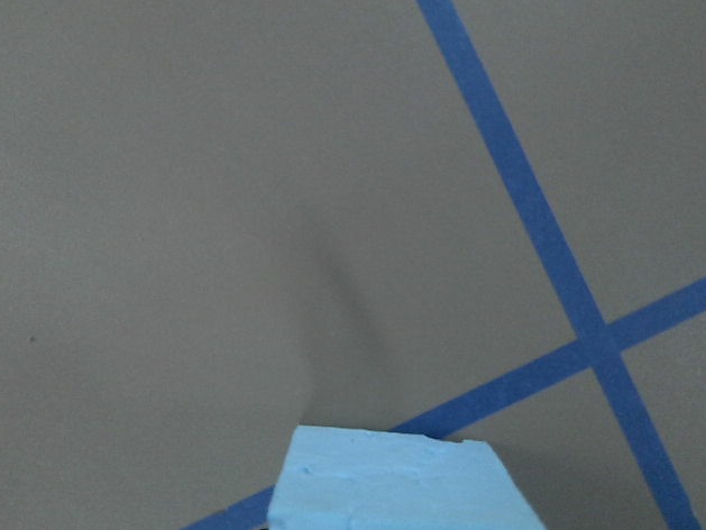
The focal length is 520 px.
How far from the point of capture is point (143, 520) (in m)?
0.170

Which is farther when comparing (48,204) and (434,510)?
(48,204)

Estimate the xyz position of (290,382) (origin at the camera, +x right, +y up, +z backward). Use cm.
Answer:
(-2.0, -3.8, -16.9)

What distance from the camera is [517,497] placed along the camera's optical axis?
5.03 inches

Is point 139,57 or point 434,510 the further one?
point 139,57

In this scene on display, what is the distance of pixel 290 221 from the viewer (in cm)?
16.8

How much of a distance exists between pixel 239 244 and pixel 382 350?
58 mm

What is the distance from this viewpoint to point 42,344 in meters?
0.169

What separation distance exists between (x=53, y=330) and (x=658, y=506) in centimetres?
20.6

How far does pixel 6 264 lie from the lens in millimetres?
169

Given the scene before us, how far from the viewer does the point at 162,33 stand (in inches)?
6.60

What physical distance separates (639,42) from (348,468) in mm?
159

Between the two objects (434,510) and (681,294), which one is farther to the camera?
(681,294)

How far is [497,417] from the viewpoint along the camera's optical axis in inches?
6.67

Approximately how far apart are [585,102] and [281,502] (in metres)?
0.148

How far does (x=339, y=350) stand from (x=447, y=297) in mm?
39

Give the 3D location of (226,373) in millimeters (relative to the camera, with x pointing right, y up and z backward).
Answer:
(-41, -35, -169)

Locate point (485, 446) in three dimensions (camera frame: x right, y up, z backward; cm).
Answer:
(4.2, -5.7, -16.5)

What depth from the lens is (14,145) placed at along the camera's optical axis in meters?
0.168

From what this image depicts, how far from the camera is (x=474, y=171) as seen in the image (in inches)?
6.62

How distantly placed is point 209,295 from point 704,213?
162mm
